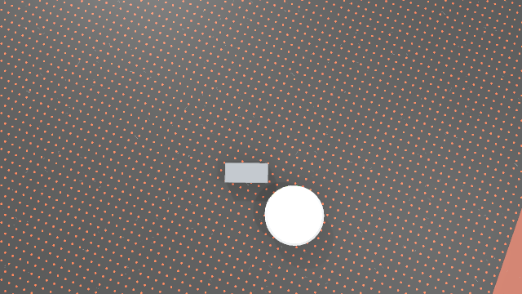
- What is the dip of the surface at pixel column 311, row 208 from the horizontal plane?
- 0°
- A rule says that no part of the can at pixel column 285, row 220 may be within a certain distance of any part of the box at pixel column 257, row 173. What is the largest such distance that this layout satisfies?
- 0.7 inches
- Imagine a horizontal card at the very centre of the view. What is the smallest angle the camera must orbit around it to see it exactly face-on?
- 6°
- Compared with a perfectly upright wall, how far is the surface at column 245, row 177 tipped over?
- 90°
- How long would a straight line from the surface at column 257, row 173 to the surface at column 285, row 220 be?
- 3.1 inches
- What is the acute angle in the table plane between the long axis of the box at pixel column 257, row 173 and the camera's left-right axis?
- 1°
